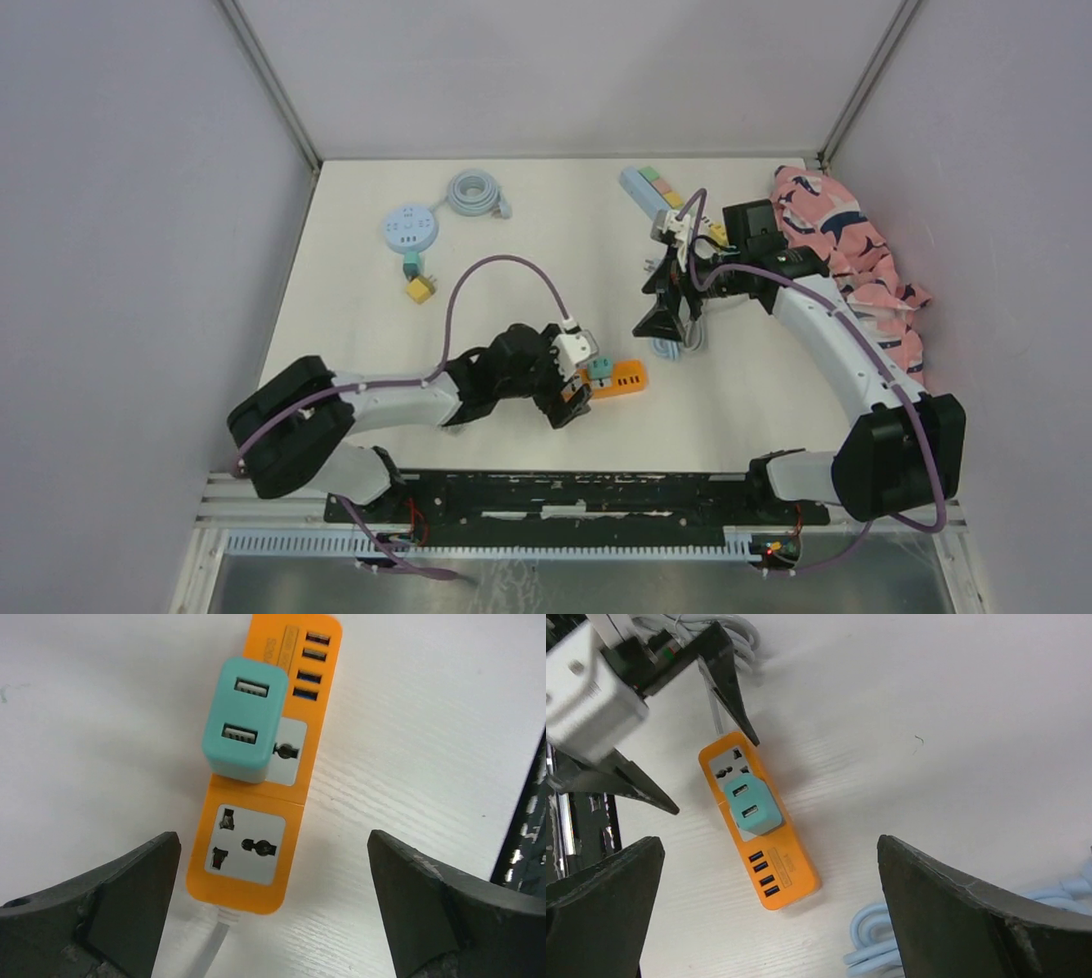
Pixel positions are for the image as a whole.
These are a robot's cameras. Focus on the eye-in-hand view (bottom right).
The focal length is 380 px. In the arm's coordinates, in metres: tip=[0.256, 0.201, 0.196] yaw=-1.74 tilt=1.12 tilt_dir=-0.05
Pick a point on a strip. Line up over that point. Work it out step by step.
Strip: at (791, 873)
Where the gripper would land: (821, 865)
Error right in the image ≈ -0.020 m
Error up in the image ≈ -0.007 m
Image right, in the arm's axes = (cos(yaw), sin(yaw)) = (cos(-1.74), sin(-1.74)) = (-0.168, -0.986)
Image up, in the arm's axes = (-sin(yaw), cos(yaw)) = (0.986, -0.168)
Move = error right × image right + error up × image up = -0.020 × (-0.168, -0.986) + (-0.007) × (0.986, -0.168) = (-0.004, 0.021) m
Goal = tip + move = (0.256, 0.201) + (-0.004, 0.021) = (0.252, 0.222) m
Length of the move = √((-0.004)² + 0.021²) = 0.021 m
Lined up before moving (within 0.02 m)? 0.021 ≥ 0.02, so no
